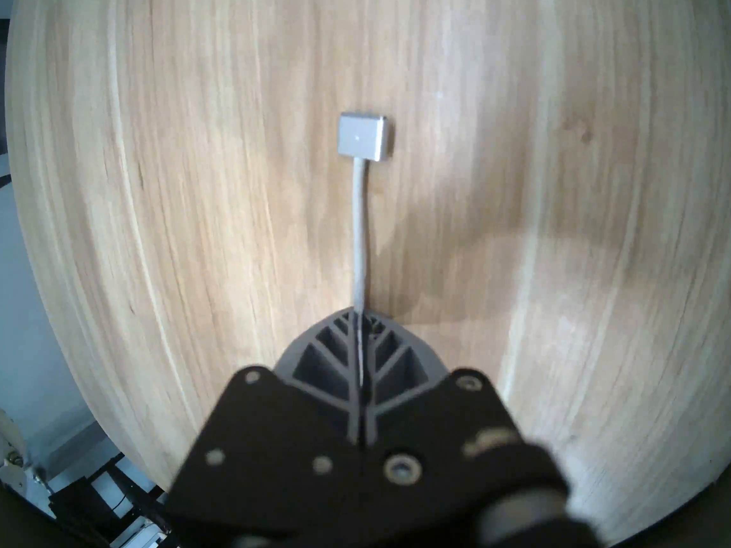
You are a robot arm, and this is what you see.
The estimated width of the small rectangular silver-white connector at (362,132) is 0.017 m.
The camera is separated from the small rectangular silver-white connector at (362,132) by 0.096 m.
